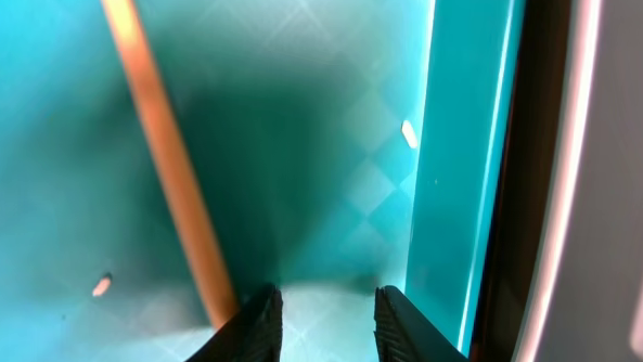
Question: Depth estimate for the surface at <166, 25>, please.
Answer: Maybe 7.6 cm.

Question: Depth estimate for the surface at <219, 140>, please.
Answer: Maybe 8.5 cm.

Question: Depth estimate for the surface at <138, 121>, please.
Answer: Maybe 8.0 cm.

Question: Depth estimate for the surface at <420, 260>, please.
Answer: Maybe 10.2 cm.

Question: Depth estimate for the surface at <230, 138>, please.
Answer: Maybe 8.5 cm.

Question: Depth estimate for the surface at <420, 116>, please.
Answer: Maybe 9.3 cm.

